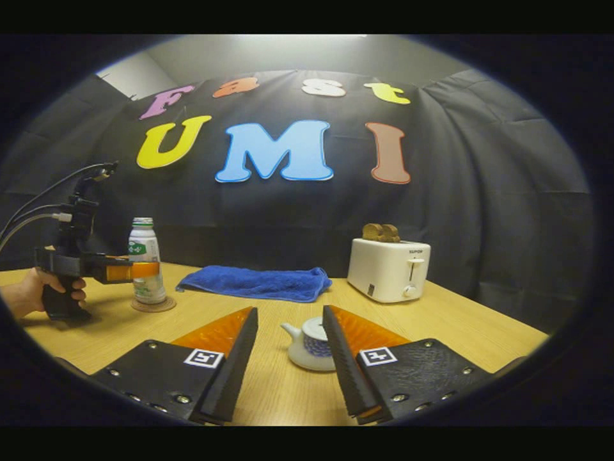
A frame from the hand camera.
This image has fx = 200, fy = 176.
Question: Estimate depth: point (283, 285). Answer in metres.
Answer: 0.432 metres

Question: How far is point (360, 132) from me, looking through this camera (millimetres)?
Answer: 556 millimetres

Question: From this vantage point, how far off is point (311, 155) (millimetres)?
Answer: 548 millimetres

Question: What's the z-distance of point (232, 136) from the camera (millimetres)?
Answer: 529 millimetres

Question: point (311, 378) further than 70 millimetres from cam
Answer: yes

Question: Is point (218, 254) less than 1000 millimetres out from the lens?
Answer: yes

